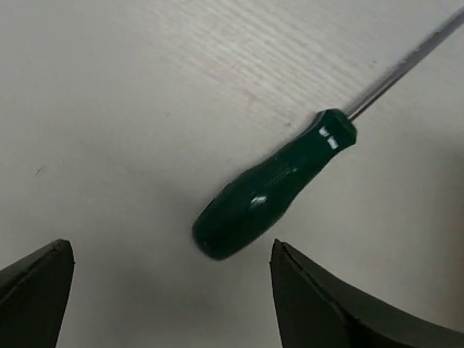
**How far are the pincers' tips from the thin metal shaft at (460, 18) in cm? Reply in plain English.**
The gap between the jaw tips and the thin metal shaft at (460, 18) is about 19.4 cm.

